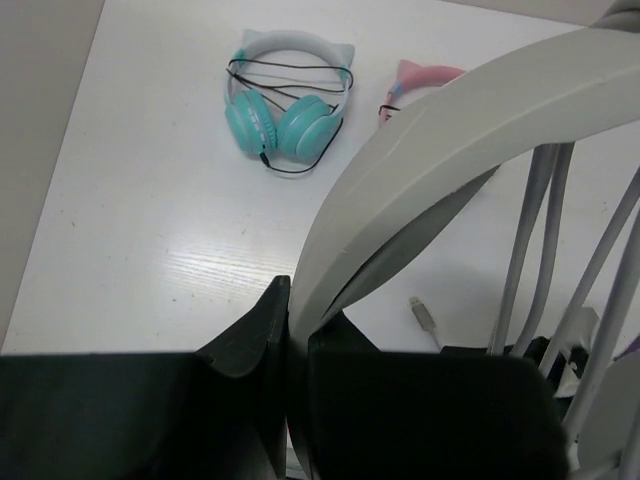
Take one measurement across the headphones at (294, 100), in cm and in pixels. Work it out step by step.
True size ≈ 17.4 cm
Opposite edges: (226, 85), (342, 112)
Size in pixels = √((342 − 226)² + (112 − 85)²) = 119 px
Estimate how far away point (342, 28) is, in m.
0.609
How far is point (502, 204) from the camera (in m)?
0.572
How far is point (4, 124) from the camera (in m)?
0.473
